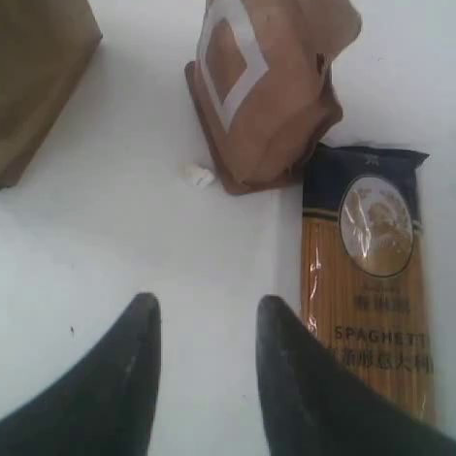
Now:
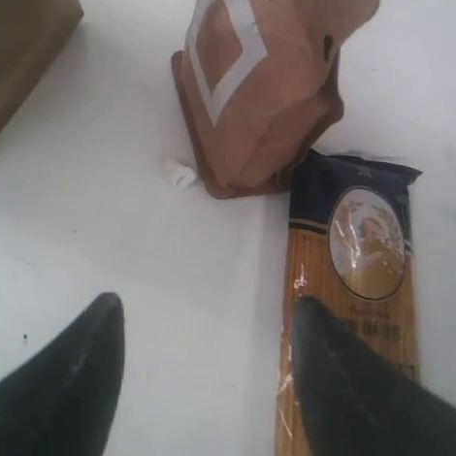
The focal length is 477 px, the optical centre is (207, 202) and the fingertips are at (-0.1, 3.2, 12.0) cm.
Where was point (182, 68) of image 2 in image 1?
[195, 79]
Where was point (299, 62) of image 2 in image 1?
[297, 75]
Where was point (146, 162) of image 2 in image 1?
[168, 168]
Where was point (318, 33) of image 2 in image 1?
[311, 51]
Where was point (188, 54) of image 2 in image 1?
[200, 68]
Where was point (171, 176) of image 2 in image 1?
[191, 179]
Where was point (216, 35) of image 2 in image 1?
[223, 52]
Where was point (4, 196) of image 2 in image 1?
[44, 208]
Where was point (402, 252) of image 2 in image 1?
[410, 232]
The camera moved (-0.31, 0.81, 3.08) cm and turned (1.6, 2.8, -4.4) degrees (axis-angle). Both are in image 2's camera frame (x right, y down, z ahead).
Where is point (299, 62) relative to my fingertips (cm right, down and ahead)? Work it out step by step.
Match in image 1: (297, 75)
Lens distortion: small
With the camera's turn undone = (297, 75) rotated by (-1.6, -2.8, 4.4) degrees = (281, 96)
Disparity in y = 96 - 62 = 34 px
Pixels from centre = 96 - 202 = -106 px
Depth = (focal length * move down - pixels from centre * move ahead) / disparity = (477 * 0.81 - (-106) * 3.08) / 34 = (386.37 - (-326.48)) / 34 = 712.85 / 34 = 21.0 cm
Right of the camera = (x - centre x) * depth / focal length = (299 - 207) * 21.0 / 477 = 4.1 cm
Down from the camera = (y - centre y) * depth / focal length = (62 - 202) * 21.0 / 477 = -6.2 cm
From the fingertips = (right, down, depth) - fingertips = (4.1, -6.2, 21.0) - (-0.1, 3.2, 12.0) = (4.2, -9.4, 9.0) cm
Between the fingers? no
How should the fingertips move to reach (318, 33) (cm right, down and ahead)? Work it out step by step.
Match in image 1: (311, 51)
Lens distortion: small
With the camera's turn undone = (311, 51) rotated by (-1.6, -2.8, 4.4) degrees = (297, 74)
Disparity in y = 74 - 33 = 41 px
Pixels from centre = 74 - 202 = -128 px
Depth = (focal length * move down - pixels from centre * move ahead) / disparity = (477 * 0.81 - (-128) * 3.08) / 41 = (386.37 - (-394.24)) / 41 = 780.61 / 41 = 19.0 cm
Right of the camera = (x - centre x) * depth / focal length = (318 - 207) * 19.0 / 477 = 4.4 cm
Down from the camera = (y - centre y) * depth / focal length = (33 - 202) * 19.0 / 477 = -6.7 cm
From the fingertips = (right, down, depth) - fingertips = (4.4, -6.7, 19.0) - (-0.1, 3.2, 12.0) = (4.5, -9.9, 7.0) cm
Between the fingers? no
